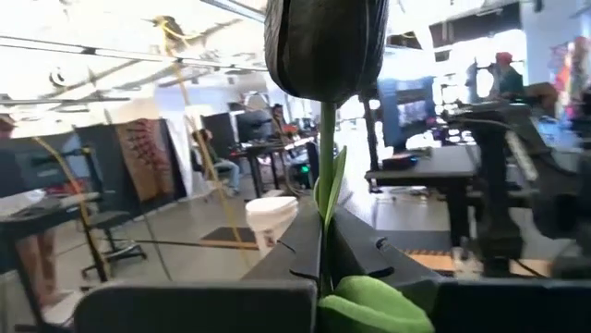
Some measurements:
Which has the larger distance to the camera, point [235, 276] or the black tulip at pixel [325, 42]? point [235, 276]
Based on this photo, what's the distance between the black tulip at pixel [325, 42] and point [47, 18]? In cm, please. 489 centimetres
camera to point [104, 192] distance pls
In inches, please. 92 inches
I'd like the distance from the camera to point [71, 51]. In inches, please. 150 inches
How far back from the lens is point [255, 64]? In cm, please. 571 centimetres
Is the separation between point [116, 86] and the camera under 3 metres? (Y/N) N
